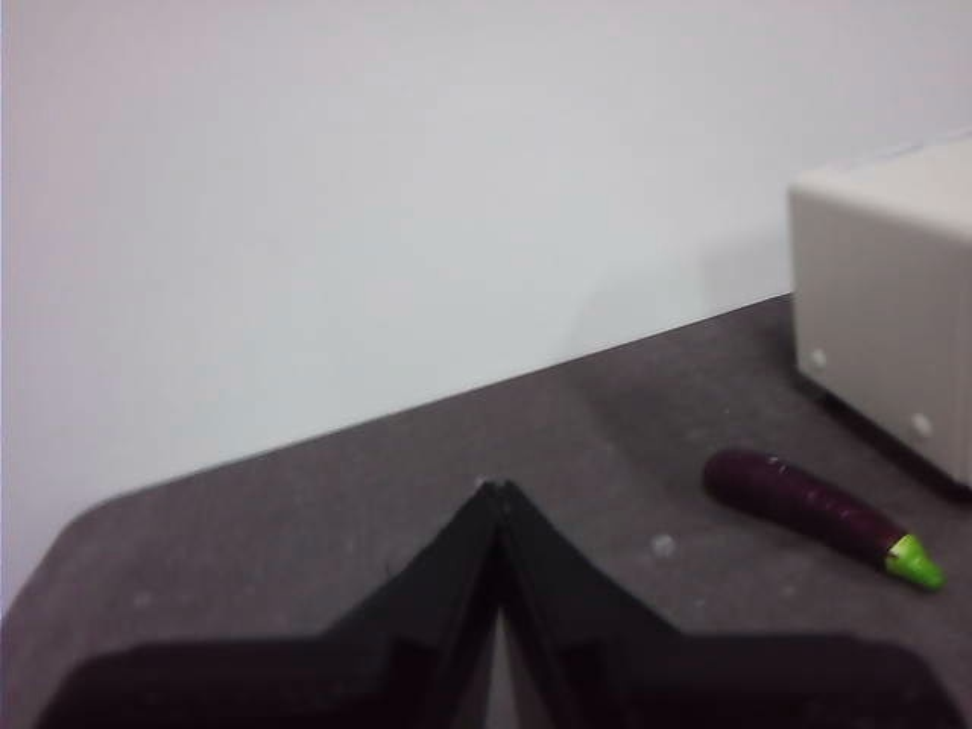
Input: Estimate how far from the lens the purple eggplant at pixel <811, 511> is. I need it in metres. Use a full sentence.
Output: Measured from the camera, the purple eggplant at pixel <811, 511> is 0.453m away.
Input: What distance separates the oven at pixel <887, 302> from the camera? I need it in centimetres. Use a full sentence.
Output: Seen from the camera, the oven at pixel <887, 302> lies at a depth of 46.2cm.
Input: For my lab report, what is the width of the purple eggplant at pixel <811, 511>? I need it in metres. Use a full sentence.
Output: For the purple eggplant at pixel <811, 511>, the width is 0.038m.
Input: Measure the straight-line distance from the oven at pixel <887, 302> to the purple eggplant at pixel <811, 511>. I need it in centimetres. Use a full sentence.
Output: A string stretched from the oven at pixel <887, 302> to the purple eggplant at pixel <811, 511> would measure 14.8cm.
